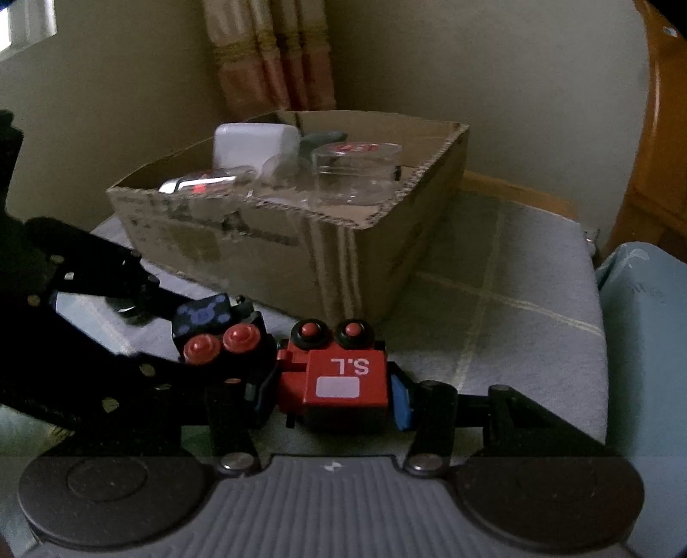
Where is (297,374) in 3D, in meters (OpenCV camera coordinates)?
(-0.015, 0.033, 0.128)

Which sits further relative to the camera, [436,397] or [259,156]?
[259,156]

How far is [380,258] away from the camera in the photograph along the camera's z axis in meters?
0.147

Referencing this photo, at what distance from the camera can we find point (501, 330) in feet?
0.588

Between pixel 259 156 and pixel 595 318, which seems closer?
pixel 595 318

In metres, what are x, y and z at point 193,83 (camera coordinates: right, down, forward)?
(-0.311, -0.467, 0.543)

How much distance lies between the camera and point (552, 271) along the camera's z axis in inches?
8.43

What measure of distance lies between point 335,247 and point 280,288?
0.176 feet

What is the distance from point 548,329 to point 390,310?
109mm

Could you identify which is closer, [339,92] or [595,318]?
[595,318]

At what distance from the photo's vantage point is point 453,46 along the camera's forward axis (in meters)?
0.537

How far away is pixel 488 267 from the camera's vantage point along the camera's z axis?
0.222 meters

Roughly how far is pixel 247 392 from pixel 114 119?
0.645 metres

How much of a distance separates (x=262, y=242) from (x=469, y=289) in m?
0.141

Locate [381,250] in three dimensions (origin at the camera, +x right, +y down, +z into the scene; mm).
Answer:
(22, -20, 145)

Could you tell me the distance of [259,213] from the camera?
148 mm

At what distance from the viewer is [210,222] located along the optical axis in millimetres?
172

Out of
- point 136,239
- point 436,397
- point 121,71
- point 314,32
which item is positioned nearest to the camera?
point 436,397

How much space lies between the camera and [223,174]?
245 millimetres

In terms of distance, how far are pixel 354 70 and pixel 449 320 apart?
0.815 m

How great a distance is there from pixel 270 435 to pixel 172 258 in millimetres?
161

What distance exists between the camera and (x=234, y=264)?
7.33 inches

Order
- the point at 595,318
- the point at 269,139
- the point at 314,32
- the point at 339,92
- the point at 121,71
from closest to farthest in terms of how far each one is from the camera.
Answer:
the point at 595,318, the point at 269,139, the point at 121,71, the point at 314,32, the point at 339,92
